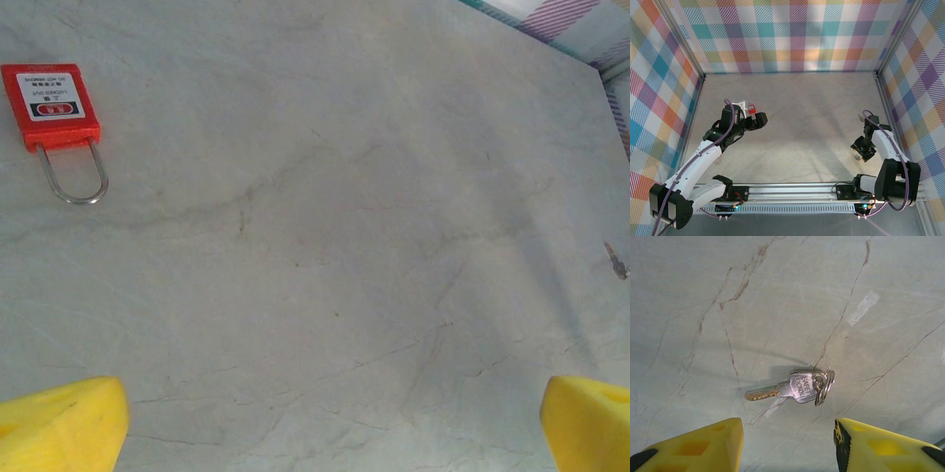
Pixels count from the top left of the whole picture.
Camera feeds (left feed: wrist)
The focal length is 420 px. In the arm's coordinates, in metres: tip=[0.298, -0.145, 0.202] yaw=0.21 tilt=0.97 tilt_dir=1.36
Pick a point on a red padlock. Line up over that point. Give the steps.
Red padlock: at (51, 101)
Spot straight below the gripper: (169, 410)
Error right in the image ≈ -0.094 m
Error up in the image ≈ 0.164 m
Image right, in the arm's axes = (cos(yaw), sin(yaw)) = (cos(0.21), sin(0.21)) = (0.978, 0.208)
Image up, in the arm's axes = (-sin(yaw), cos(yaw)) = (-0.208, 0.978)
Move = error right × image right + error up × image up = -0.094 × (0.978, 0.208) + 0.164 × (-0.208, 0.978) = (-0.126, 0.141) m
Target = tip + move = (0.298, -0.145) + (-0.126, 0.141) = (0.172, -0.004) m
Length of the move = √((-0.126)² + 0.141²) = 0.189 m
Lined up to begin with (within 0.02 m)? 0.189 ≥ 0.02, so no
